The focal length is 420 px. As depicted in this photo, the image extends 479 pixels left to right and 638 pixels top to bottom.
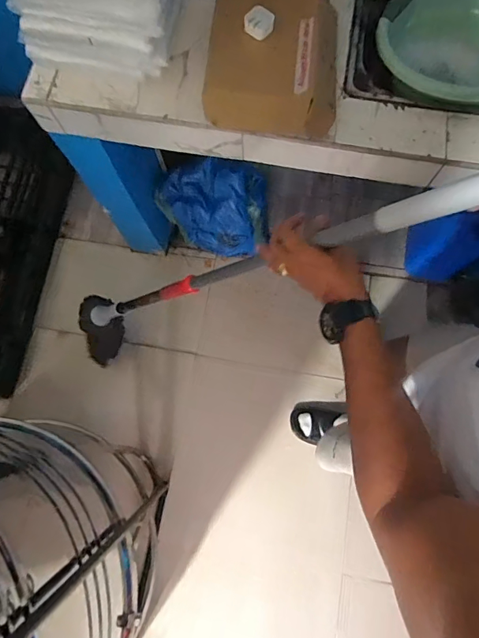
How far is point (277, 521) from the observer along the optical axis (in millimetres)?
1892

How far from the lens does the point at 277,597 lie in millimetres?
1703

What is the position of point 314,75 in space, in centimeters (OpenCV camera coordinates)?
(14.2, -46.2, 74.8)

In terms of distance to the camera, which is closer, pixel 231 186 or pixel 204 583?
pixel 231 186

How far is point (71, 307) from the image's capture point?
1.569 m

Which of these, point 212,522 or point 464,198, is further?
point 212,522

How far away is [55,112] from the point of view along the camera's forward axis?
2.772 ft

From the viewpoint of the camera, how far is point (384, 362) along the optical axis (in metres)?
0.461

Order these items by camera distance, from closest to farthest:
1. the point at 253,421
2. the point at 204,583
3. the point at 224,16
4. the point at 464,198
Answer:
the point at 464,198 → the point at 224,16 → the point at 204,583 → the point at 253,421

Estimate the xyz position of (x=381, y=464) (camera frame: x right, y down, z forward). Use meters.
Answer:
(0.138, 0.136, 0.416)

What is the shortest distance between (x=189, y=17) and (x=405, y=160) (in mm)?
576

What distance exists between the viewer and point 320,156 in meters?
0.827

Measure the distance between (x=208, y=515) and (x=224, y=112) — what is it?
1.529 m

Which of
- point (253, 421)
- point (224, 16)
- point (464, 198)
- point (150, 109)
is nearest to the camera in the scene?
point (464, 198)

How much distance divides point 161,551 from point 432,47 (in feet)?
5.696

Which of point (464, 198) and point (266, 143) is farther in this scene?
point (266, 143)

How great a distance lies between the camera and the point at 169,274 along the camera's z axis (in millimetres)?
1653

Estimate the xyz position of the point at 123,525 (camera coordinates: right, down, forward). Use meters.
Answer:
(-0.259, 0.457, 1.018)

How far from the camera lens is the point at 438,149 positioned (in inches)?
30.64

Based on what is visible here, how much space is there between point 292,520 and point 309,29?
5.993ft

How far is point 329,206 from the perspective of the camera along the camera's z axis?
1.705 metres

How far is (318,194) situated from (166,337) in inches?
32.33

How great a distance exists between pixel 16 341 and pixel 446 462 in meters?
1.510
